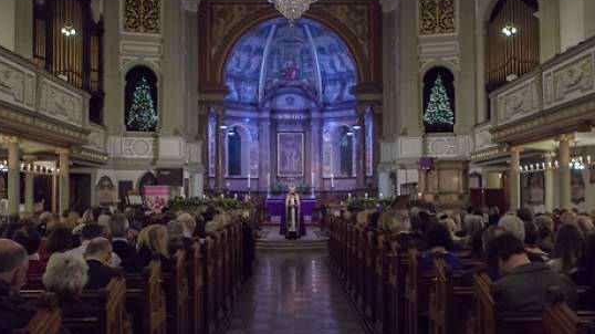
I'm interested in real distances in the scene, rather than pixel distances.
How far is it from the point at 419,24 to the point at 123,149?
10307mm

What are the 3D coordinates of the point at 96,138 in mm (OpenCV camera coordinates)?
(-5863, -820, 18208)

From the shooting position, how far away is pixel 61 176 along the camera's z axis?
14218mm

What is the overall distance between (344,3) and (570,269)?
1947 centimetres

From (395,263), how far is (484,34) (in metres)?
15.0

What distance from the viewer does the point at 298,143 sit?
28.6 metres

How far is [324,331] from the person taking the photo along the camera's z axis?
7.31 m

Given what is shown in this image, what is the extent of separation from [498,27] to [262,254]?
32.5 ft

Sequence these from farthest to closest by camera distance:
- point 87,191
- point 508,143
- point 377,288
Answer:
1. point 87,191
2. point 508,143
3. point 377,288

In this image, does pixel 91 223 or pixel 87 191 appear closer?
pixel 91 223

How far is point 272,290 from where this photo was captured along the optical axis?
10.5 meters

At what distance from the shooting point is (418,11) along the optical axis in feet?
66.3

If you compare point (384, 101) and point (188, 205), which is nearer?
point (188, 205)

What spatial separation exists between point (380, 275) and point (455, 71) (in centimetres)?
1406

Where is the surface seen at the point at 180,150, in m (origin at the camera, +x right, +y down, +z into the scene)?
(-3.73, -0.51, 19.89)

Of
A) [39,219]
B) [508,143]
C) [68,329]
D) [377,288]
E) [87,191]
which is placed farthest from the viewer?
[87,191]

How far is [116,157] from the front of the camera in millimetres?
19397

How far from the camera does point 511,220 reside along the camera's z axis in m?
5.09

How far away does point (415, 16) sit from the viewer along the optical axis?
20217 millimetres

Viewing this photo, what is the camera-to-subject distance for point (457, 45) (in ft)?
65.3

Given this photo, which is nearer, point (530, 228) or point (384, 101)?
point (530, 228)

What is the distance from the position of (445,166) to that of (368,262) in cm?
771

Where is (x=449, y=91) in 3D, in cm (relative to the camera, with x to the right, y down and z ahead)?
(501, -249, 2047)
